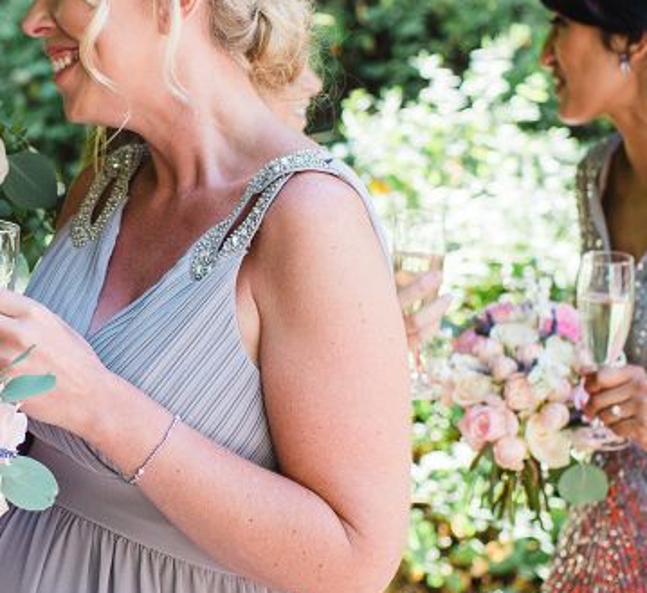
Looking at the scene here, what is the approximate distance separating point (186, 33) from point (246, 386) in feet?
2.08

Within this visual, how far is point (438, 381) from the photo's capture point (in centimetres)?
292

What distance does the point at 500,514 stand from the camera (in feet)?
10.1

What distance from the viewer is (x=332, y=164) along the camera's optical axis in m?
2.18

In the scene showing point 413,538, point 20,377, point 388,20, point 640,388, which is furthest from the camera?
point 388,20

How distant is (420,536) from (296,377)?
380 cm

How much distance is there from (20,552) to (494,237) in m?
3.90

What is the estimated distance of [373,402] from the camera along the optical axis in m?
2.03

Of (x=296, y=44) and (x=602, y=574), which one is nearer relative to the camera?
(x=296, y=44)

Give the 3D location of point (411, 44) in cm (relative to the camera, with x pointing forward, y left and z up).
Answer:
(982, -61, 175)

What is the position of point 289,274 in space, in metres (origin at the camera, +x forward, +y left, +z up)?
(2.06, 0.05, 0.03)

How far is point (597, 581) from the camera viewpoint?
315 cm

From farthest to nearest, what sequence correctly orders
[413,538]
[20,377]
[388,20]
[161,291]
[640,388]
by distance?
[388,20]
[413,538]
[640,388]
[161,291]
[20,377]

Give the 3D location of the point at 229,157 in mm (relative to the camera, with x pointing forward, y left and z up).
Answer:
(2388, 159, 235)

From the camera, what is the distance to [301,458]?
2.05 meters

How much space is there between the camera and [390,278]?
212 cm

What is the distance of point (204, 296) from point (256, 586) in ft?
1.57

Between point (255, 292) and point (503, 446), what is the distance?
89 centimetres

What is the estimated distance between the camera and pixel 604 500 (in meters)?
3.14

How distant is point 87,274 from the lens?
8.10ft

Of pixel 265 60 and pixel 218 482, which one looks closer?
pixel 218 482

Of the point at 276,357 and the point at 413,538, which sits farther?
the point at 413,538

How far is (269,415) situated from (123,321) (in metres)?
0.31
